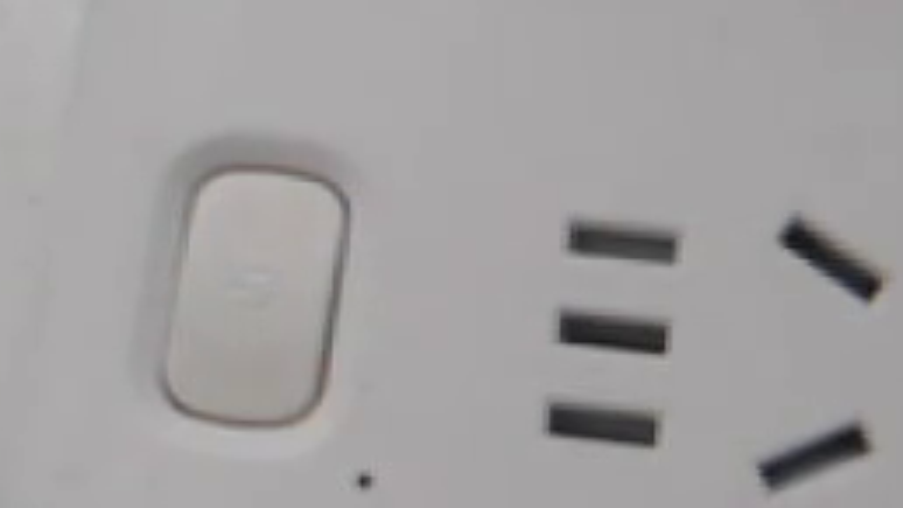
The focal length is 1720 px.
[request] Putting the power strip and the switch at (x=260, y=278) in a lunchbox without changing their sideways order in the image, on which side does the switch end up: left or right?
[reply] left
[request] A tight bounding box around the power strip must grow to also include the switch. Which side edge has to be pushed outward, the right or left one?
[reply] left
